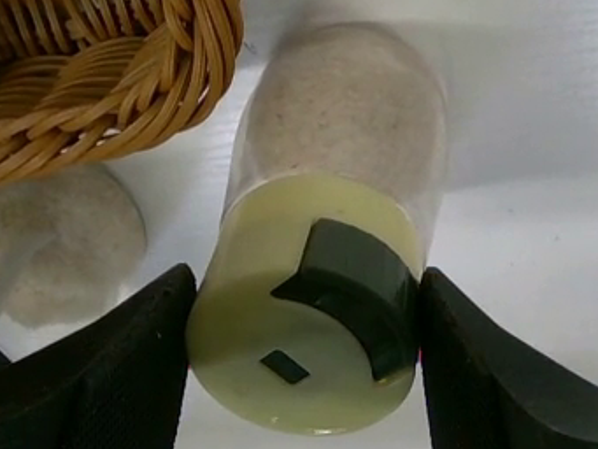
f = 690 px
When the point at (584, 190) and the point at (246, 253) are compared by distance to the camera, the closer is the point at (246, 253).
The estimated depth of the cap at (304, 309) from the camera is 13 cm.
The distance of the point at (446, 32) from the cap at (304, 309) is about 11 cm.
Between the point at (386, 304) and the point at (246, 253), the distance is 3 cm.
The distance from the camera to the point at (386, 304) is 13 cm.
The distance from the camera to the point at (204, 62) is 15 cm.
The estimated distance from the point at (204, 62) to the point at (574, 192) is 13 cm.
